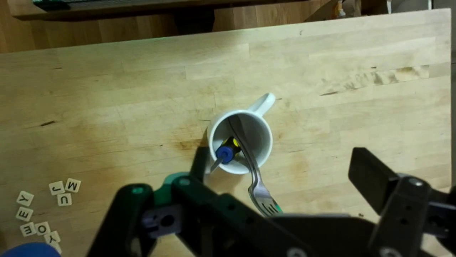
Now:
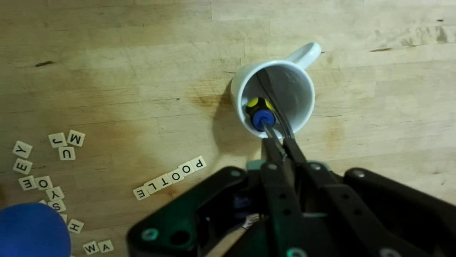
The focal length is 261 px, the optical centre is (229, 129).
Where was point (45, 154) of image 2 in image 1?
[45, 201]
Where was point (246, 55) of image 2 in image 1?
[217, 105]
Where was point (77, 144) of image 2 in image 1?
[74, 190]
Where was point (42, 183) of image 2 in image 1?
[41, 229]
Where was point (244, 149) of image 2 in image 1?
[222, 185]
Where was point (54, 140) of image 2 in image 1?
[53, 188]
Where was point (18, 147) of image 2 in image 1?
[21, 197]
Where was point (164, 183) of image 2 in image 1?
hidden
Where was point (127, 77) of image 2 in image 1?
[117, 130]
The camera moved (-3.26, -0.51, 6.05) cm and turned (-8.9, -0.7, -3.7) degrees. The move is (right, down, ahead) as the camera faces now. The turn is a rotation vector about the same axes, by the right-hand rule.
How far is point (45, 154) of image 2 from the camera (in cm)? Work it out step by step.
Same point in image 1: (45, 201)
Lens distortion: small
With the camera's turn undone = (45, 201) rotated by (8.9, 0.7, 3.7) degrees = (52, 147)
Disparity in x = 52 - 45 = 7 px, too small to triangulate
Depth ~ 35.2 cm
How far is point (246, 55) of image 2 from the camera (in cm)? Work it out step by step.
Same point in image 1: (217, 105)
Lens distortion: small
With the camera's turn undone = (217, 105) rotated by (8.9, 0.7, 3.7) degrees = (223, 63)
Disparity in x = 223 - 246 = -23 px
Pixels from centre = 223 - 229 = -6 px
Depth = (focal length * move right - pixels from centre * move ahead) / disparity = (261 * (-3.26) - (-6) * 6.05) / (-23) = (-850.86 - (-36.3)) / (-23) = -814.56 / (-23) = 35.4 cm
